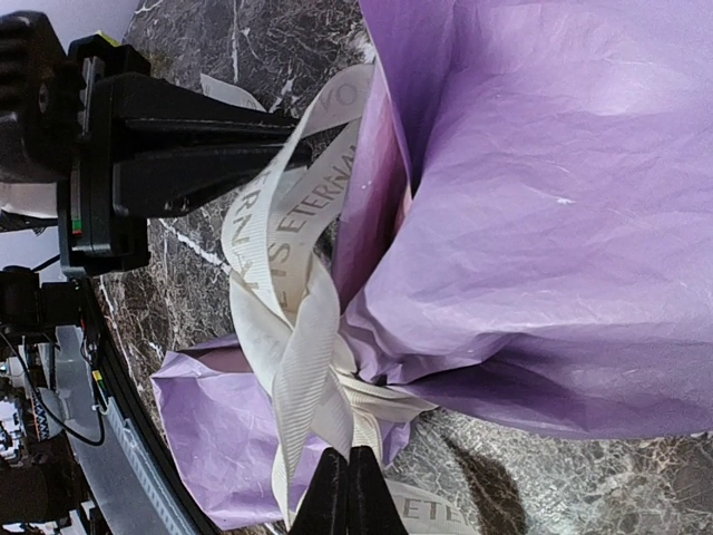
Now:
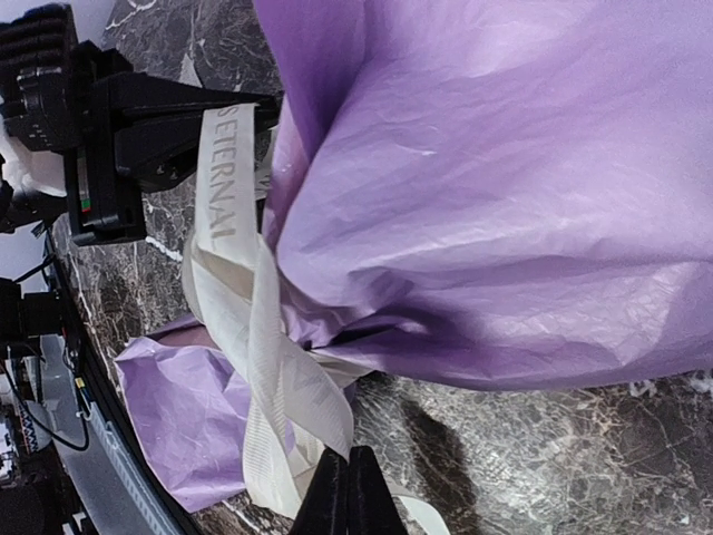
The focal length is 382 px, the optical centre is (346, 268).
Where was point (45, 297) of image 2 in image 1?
[63, 287]
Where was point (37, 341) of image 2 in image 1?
[52, 330]
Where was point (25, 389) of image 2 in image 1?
[37, 373]
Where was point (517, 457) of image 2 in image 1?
[575, 491]
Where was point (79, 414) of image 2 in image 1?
[95, 407]
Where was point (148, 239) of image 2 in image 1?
[181, 237]
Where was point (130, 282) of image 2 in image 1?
[159, 280]
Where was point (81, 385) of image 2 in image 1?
[99, 378]
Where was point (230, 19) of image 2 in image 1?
[279, 9]
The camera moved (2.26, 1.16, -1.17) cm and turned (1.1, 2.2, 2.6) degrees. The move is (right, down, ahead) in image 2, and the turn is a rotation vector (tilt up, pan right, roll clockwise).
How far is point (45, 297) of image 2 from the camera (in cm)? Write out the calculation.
Match in image 1: (63, 287)
Lens distortion: too large to triangulate
Estimated depth: about 42.5 cm
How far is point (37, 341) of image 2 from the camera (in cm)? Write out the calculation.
Match in image 1: (52, 330)
Lens distortion: too large to triangulate
Estimated depth: about 61.6 cm
